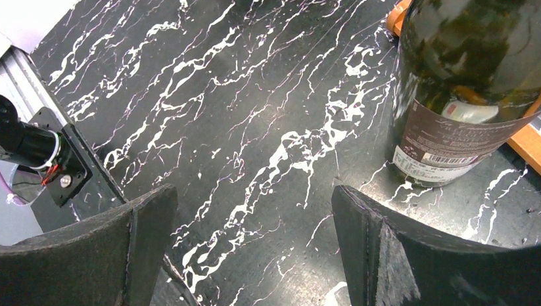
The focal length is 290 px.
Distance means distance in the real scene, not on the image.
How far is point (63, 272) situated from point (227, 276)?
0.269 metres

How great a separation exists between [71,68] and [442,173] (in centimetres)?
60.8

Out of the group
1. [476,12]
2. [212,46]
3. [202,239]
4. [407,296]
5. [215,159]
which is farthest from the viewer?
[212,46]

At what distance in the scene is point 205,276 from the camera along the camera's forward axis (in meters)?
0.318

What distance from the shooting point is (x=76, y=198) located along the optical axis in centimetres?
42.1

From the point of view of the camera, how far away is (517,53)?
10.5 centimetres

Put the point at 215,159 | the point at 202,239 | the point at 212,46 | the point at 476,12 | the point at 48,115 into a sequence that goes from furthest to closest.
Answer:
1. the point at 48,115
2. the point at 212,46
3. the point at 215,159
4. the point at 202,239
5. the point at 476,12

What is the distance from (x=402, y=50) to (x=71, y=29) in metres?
0.648

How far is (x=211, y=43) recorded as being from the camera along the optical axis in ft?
1.391

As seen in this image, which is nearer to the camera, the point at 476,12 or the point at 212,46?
the point at 476,12

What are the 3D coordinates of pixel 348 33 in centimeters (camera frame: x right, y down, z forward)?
(9.7, -14.9, 35.4)

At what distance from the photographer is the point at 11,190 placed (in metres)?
0.470

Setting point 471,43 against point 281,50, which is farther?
point 281,50

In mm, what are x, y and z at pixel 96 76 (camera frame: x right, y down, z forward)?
(-301, -132, 490)

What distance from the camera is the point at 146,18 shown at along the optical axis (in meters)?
0.493

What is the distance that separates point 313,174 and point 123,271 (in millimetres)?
242

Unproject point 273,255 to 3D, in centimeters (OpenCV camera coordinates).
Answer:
(0.3, 10.9, 30.0)

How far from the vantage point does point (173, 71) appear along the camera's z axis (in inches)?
17.00

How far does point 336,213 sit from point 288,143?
0.198 metres

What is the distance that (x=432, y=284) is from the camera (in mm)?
64

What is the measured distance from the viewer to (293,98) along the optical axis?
351 mm

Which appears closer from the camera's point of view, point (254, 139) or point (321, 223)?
point (321, 223)

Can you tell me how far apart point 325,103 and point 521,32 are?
23.6 cm
